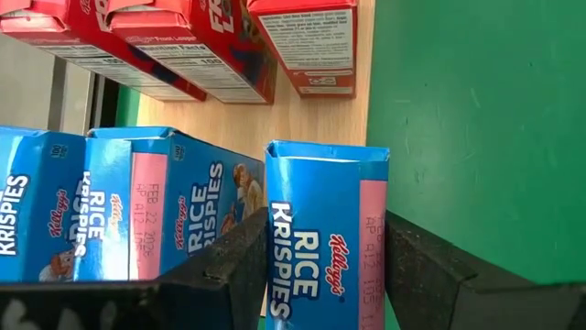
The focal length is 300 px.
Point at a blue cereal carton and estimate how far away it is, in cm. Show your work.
Pixel: (326, 179)
Endpoints: (267, 235), (383, 235)
Apparent span = 383 − 267 = 116 px
Actual span ≈ 3.4 cm
Distance = focal length × actual span / apparent span = 300 × 3.4 / 116 = 8.8 cm
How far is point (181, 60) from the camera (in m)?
0.154
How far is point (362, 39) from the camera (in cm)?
22.4
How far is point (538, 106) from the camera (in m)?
0.236
